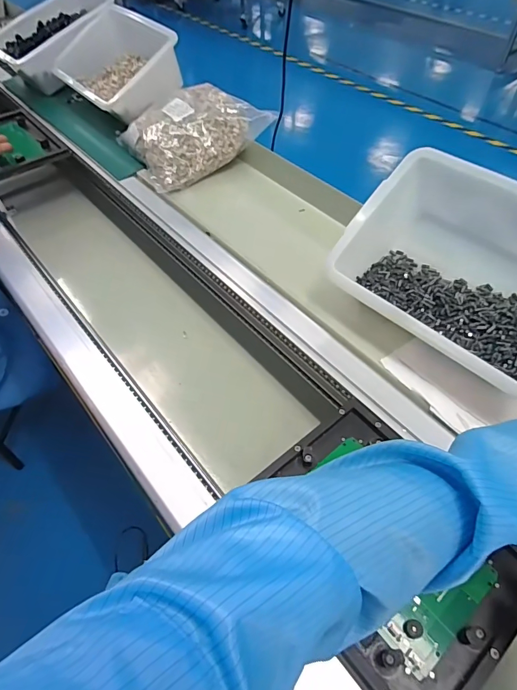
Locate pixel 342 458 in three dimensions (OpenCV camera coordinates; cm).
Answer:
(6.5, 8.8, 30.6)

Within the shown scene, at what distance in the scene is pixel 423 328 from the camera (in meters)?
0.442

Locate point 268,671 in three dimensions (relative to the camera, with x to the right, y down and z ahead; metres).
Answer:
(0.005, 0.156, 0.186)

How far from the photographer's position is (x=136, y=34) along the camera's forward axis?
0.916 meters

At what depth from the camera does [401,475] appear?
0.271m

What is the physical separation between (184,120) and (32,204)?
0.446 metres

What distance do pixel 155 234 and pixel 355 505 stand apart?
592 mm

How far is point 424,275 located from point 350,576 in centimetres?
42.2

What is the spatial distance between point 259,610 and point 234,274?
1.567 ft

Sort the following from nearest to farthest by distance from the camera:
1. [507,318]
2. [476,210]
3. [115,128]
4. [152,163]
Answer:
[507,318], [476,210], [152,163], [115,128]

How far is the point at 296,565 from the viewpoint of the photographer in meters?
0.208

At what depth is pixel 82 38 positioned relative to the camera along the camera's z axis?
0.906 meters

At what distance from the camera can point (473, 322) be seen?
0.480m

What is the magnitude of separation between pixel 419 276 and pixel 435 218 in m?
0.083

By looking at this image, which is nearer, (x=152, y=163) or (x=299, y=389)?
(x=299, y=389)

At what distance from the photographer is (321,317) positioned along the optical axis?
0.546 metres

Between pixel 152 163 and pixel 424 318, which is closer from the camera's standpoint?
pixel 424 318

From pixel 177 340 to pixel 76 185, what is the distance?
1.786 ft

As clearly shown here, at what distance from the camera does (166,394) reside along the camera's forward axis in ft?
1.942

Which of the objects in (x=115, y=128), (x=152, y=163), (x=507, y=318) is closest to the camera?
(x=507, y=318)

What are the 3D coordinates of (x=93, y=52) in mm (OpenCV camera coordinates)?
(-367, -648, 923)

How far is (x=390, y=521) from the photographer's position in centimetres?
24.5

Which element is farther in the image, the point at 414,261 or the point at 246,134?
the point at 246,134
